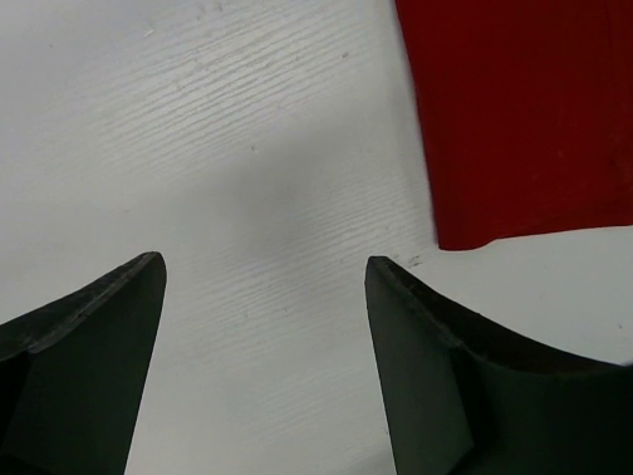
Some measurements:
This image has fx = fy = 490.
1. Is the crimson cloth located at (543, 9) leftward or rightward of the gripper?
right
2. What is the depth value of the crimson cloth located at (543, 9)? Roughly is fine. Don't use digits.
twenty-seven centimetres
